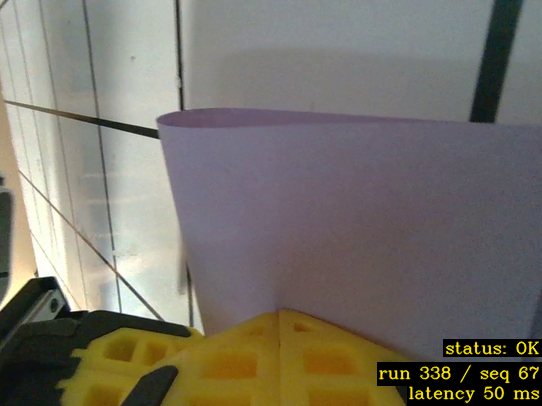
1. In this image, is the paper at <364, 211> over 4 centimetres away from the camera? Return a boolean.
True
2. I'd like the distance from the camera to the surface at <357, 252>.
Roughly 7.4 centimetres
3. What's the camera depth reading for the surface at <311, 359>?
Roughly 7.0 centimetres
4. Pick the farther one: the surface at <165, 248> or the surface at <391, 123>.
The surface at <165, 248>
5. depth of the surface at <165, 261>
Roughly 16.2 centimetres
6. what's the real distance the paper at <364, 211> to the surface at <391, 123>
Roughly 1.9 centimetres
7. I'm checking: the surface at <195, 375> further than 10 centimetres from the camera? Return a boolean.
False
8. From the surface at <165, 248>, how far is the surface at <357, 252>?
Roughly 11.0 centimetres
